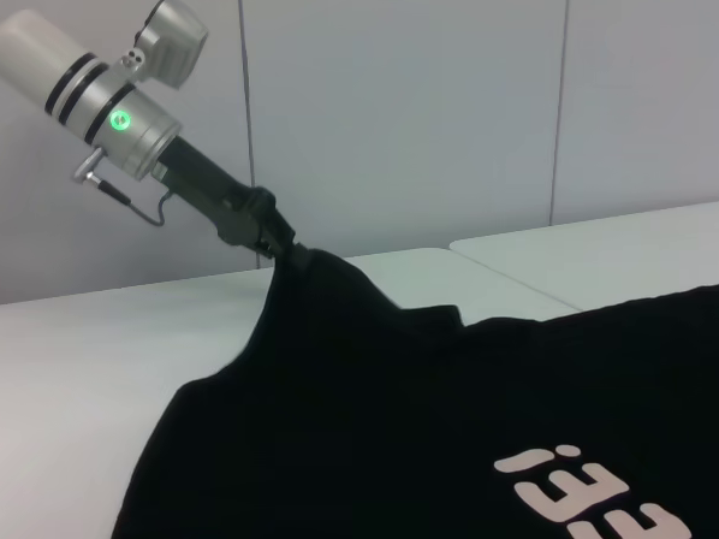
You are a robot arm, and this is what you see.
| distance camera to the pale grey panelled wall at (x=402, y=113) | 0.862m. |
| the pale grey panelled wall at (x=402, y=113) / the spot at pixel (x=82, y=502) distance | 0.593m. |
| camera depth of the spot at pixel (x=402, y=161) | 0.881m. |
